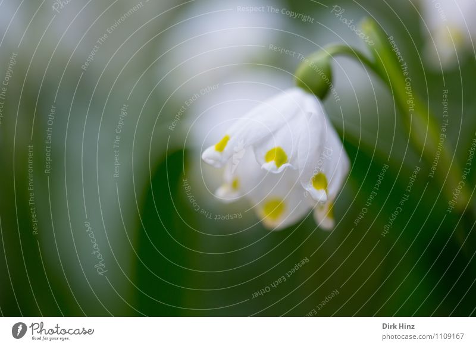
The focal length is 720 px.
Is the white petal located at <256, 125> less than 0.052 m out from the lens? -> No
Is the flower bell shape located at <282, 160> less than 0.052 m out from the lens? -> No
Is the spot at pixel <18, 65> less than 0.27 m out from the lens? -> Yes
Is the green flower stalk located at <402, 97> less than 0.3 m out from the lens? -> Yes
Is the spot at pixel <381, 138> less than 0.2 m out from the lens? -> Yes
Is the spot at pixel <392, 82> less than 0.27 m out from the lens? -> Yes
